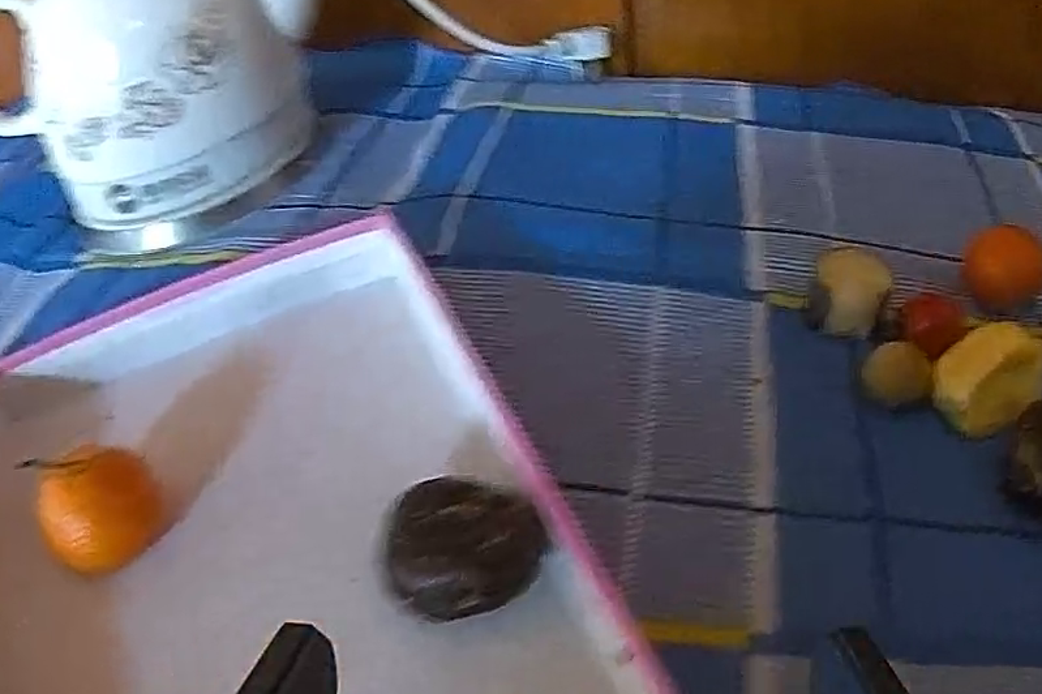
**Question:** For the small red fruit at pixel 933,321 and the tangerine, which is farther from the camera?
A) the small red fruit
B) the tangerine
**Answer:** A

**Question:** which one is more distant the white kettle or the dark round fruit at pixel 463,549
A) the white kettle
B) the dark round fruit
**Answer:** A

**Question:** How far is the white kettle at pixel 161,84 from the small red fruit at pixel 933,321?
A) 34.5cm
B) 69.0cm
**Answer:** A

**Question:** With the gripper opened to 3cm, will the dark round fruit at pixel 463,549 fit between the fingers?
A) No
B) Yes
**Answer:** A

**Question:** Based on this photo, what's the distance between the tangerine at pixel 98,508 and the dark round fruit at pixel 463,549?
A) 6.2cm
B) 3.3cm
C) 1.7cm
D) 11.7cm
**Answer:** D

